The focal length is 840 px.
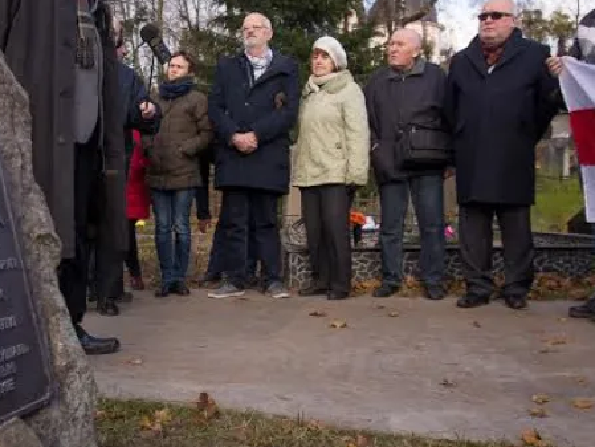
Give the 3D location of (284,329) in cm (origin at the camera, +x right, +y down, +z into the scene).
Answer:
(-8, 64, 510)

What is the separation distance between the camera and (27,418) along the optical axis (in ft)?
7.31

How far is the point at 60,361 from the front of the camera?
2.41 metres

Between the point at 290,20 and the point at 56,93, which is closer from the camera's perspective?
the point at 56,93

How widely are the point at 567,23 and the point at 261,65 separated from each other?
49405 millimetres

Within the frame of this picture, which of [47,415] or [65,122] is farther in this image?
[65,122]

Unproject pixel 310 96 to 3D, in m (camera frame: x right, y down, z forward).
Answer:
(0.10, -1.01, 6.60)

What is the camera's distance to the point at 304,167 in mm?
6420

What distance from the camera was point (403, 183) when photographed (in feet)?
20.9

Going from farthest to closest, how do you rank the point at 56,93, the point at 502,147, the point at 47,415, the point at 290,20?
the point at 290,20
the point at 502,147
the point at 56,93
the point at 47,415

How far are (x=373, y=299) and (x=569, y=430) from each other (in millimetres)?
3239

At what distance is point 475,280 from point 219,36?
8256 millimetres

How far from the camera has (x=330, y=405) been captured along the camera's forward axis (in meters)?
3.43

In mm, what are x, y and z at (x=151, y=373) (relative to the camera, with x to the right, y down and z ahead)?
(-684, 701, 3911)

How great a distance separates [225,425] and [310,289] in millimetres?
3515

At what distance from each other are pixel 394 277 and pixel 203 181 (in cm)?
176

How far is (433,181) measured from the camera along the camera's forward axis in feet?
20.6

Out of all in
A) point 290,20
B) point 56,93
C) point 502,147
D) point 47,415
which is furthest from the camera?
point 290,20

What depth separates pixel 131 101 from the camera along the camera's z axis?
5.84m

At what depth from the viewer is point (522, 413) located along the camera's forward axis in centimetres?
339

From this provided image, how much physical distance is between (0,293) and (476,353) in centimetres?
290

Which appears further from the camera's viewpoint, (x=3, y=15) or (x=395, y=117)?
(x=395, y=117)

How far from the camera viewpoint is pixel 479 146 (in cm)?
585
